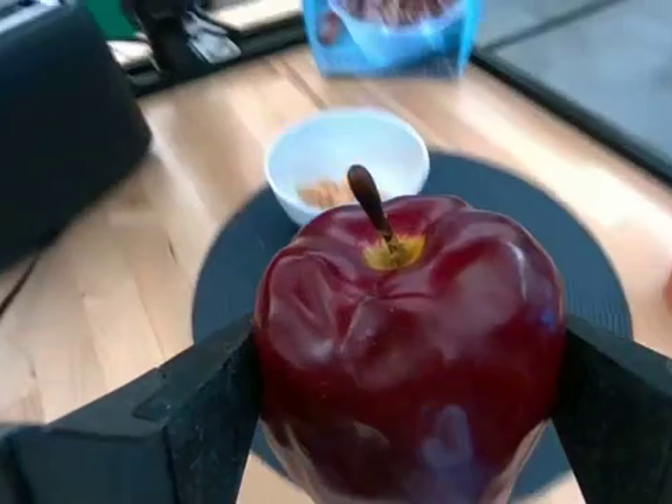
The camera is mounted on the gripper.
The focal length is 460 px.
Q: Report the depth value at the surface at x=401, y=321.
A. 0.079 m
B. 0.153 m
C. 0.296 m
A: A
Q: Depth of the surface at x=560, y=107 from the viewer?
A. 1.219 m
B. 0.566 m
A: B
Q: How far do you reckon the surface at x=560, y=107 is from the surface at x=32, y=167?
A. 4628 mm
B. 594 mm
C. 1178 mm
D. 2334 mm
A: B
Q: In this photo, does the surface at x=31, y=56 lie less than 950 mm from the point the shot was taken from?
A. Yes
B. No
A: A
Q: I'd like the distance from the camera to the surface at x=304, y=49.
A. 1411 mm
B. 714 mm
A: B
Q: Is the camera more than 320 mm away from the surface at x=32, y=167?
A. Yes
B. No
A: A
